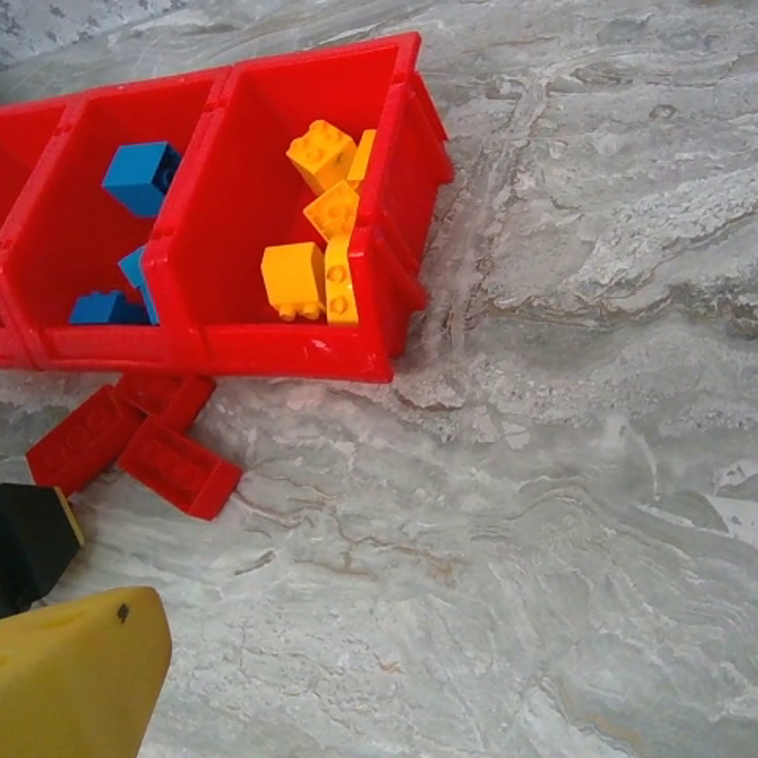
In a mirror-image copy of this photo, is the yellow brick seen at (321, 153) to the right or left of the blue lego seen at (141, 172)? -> Left.
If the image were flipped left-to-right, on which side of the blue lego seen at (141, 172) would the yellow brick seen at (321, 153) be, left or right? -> Left.
